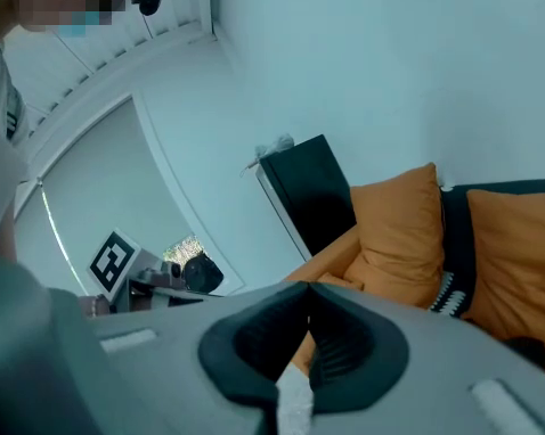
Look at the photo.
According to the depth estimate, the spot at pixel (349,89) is fifty-two centimetres from the camera.
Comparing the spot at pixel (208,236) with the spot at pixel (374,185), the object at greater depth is the spot at pixel (208,236).
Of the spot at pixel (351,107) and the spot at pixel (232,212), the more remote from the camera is the spot at pixel (232,212).
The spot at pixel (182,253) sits one hundred sixty-three centimetres from the camera.
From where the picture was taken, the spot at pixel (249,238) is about one hundred fifty centimetres away.
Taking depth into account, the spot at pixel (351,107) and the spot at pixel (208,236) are one hundred thirty-nine centimetres apart.
